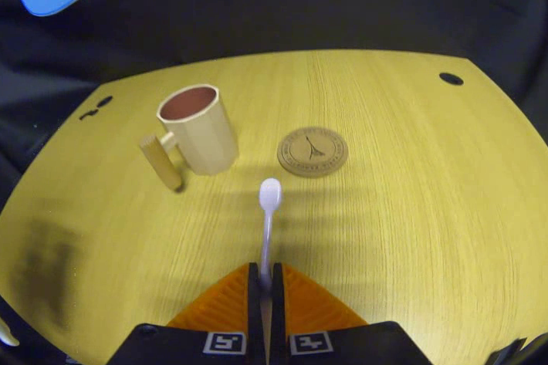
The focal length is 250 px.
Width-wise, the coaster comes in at 3 inches.
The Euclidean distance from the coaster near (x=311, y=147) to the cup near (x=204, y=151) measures 5 inches.
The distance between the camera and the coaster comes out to 12 inches.
